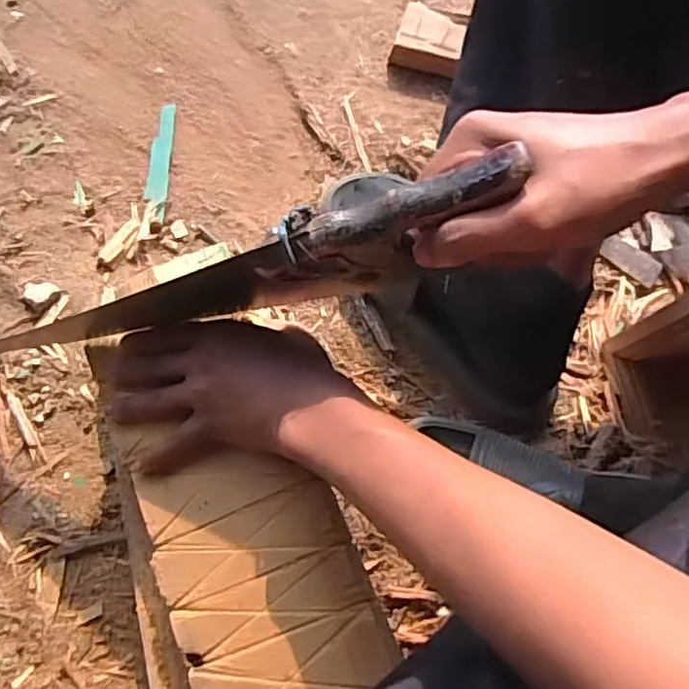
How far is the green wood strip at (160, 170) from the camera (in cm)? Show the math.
Endpoints: (172, 103), (155, 220)
Actual span ≈ 11.5 cm
Apparent span = √((172 − 155)² + (220 − 103)²) = 118 px
Focal length ≈ 640 px
Depth = focal length × actual span / apparent span = 640 × 11.5 / 118 = 62.4 cm
